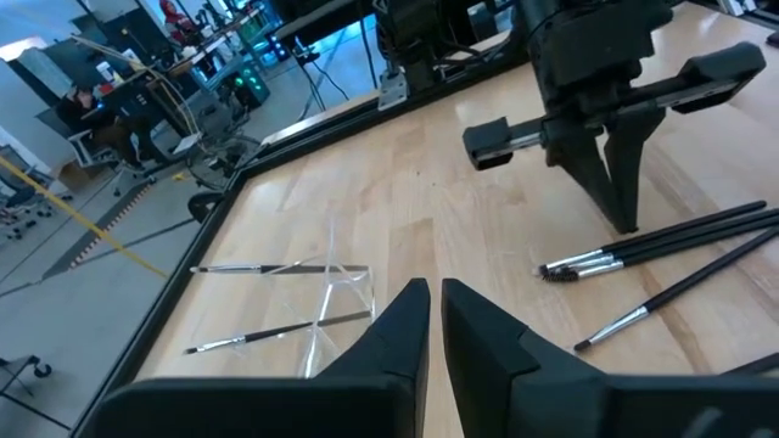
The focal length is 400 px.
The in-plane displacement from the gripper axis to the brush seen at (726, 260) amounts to 8 inches right and 2 inches down.
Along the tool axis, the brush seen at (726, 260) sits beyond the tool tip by 5 inches.
